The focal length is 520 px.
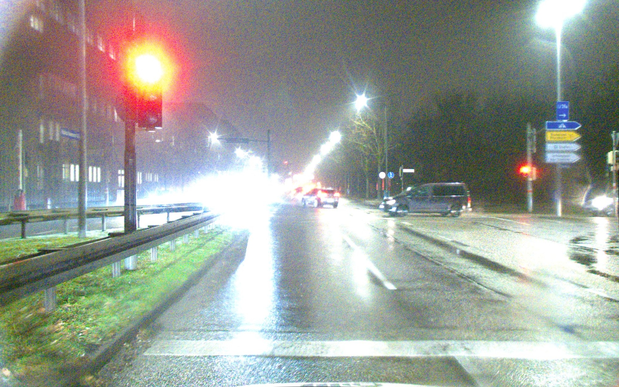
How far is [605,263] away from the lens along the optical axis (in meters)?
11.4

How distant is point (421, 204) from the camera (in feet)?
90.2

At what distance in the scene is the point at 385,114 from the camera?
5439 centimetres

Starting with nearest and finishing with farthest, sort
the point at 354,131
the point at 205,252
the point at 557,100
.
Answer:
the point at 205,252, the point at 557,100, the point at 354,131

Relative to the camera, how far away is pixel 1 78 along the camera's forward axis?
4187cm

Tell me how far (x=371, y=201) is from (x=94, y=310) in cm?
5115

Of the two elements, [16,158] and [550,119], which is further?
[16,158]

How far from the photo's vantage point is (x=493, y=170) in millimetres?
56385

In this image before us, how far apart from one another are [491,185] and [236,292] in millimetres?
48344

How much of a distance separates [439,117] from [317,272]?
62.7 meters

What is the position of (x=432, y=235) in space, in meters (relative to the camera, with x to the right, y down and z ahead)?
(3.88, 1.41, 17.19)

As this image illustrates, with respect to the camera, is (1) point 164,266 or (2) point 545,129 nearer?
(1) point 164,266

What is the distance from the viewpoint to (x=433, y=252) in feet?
42.2

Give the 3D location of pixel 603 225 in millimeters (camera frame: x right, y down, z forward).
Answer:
(11736, 1359, 21142)

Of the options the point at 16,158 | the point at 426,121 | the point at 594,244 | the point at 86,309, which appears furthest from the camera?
the point at 426,121

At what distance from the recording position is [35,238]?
527 inches

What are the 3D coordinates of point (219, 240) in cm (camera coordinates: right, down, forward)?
(-245, 122, 1345)

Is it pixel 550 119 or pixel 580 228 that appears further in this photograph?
pixel 550 119

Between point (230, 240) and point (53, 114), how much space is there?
44753 millimetres

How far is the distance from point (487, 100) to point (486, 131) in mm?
3507

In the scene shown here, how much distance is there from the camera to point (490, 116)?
5533cm

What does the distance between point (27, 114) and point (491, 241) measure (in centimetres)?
4328

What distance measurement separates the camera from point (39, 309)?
563 cm
